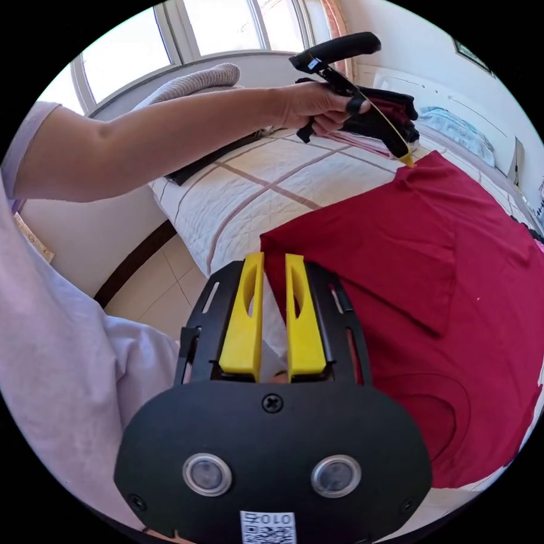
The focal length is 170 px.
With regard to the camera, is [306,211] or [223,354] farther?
[306,211]

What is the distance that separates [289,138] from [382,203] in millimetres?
365

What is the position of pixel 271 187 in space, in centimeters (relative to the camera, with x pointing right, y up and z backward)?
(-0.1, 14.0, -25.8)

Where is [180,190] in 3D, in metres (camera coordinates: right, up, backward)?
(-0.239, 0.212, -0.370)

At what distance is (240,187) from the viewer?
0.280m

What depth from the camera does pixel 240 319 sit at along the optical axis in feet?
0.253

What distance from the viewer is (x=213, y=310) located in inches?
3.17

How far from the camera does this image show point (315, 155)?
304mm

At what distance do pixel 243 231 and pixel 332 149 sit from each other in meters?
0.308

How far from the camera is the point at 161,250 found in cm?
116.9

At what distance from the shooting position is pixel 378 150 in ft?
0.955

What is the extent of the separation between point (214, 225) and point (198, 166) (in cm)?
24.2

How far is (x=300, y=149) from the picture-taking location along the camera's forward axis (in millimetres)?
334

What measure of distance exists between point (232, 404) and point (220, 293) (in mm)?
57

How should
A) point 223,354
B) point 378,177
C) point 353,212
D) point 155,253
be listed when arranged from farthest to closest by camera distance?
point 155,253 → point 378,177 → point 353,212 → point 223,354

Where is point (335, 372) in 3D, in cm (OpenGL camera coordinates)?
(2.5, -4.0, -5.6)

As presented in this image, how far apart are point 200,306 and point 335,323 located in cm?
6.9

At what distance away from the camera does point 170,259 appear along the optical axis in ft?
3.617

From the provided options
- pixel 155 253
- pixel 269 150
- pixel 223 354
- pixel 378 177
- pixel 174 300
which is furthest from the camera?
pixel 155 253

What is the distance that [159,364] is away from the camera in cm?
15.2

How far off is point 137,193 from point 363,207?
1294 mm

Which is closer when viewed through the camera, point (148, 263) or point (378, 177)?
point (378, 177)

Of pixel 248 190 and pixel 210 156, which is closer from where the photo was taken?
pixel 248 190
